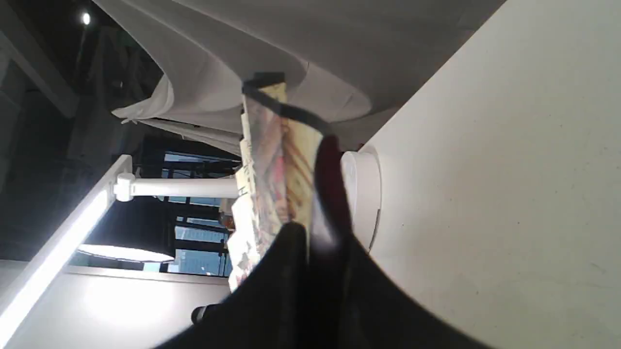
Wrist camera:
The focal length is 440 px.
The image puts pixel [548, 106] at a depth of 0.9 ft.
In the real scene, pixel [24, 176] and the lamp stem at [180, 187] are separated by 18.3 ft, point to point.
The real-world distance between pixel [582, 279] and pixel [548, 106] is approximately 0.3 ft.
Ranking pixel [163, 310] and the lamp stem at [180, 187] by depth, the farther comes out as pixel [163, 310].
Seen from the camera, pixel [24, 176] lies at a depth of 16.8 ft.
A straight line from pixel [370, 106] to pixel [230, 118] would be 2.9 ft long.
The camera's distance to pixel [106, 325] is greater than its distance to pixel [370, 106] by 4.9 ft.
